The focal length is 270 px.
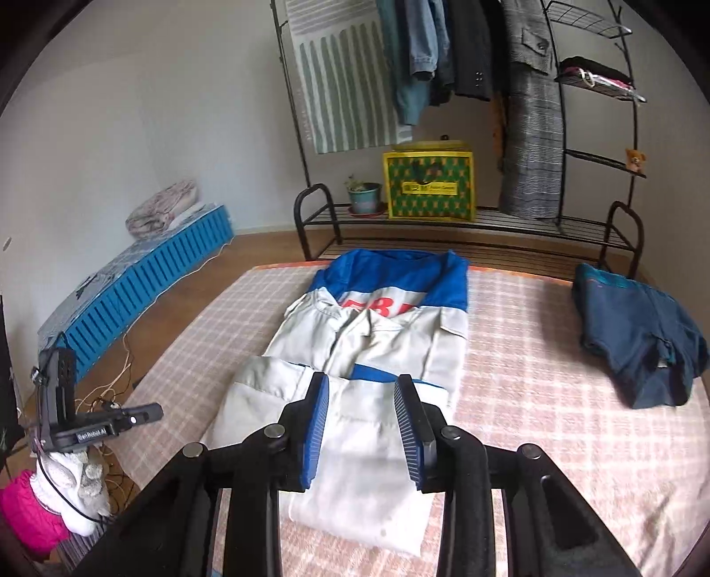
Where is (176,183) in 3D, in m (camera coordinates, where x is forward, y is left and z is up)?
(1.790, 1.525, 1.104)

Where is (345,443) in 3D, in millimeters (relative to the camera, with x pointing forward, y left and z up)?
(251, 9, -130)

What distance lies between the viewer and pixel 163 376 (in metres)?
0.500

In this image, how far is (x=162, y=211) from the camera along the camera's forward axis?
159.2cm

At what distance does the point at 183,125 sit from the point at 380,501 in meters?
2.515

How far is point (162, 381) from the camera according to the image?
0.485 meters

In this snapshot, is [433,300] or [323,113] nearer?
[433,300]

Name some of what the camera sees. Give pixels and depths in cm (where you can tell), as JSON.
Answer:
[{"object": "yellow-green bag", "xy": [428, 187], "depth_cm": 90.6}, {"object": "pink plaid blanket", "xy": [533, 400], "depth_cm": 29.0}, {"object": "black rack", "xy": [443, 223], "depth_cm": 97.0}, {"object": "crumpled navy garment", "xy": [635, 342]}, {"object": "white work jacket", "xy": [377, 342], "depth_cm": 38.3}, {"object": "blue slatted block", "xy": [147, 284], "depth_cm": 141.5}]

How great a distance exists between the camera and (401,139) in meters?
0.877

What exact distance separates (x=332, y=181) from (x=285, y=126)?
0.496 meters

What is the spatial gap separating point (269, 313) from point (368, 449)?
42.8cm

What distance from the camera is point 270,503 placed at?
0.054 m

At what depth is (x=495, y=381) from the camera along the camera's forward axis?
1.078 ft

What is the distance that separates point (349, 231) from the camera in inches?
62.62

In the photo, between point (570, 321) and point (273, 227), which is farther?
point (273, 227)

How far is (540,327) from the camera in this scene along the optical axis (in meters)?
0.380

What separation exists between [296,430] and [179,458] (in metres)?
0.041

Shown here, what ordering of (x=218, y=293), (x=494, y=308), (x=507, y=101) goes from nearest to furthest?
(x=494, y=308) < (x=507, y=101) < (x=218, y=293)
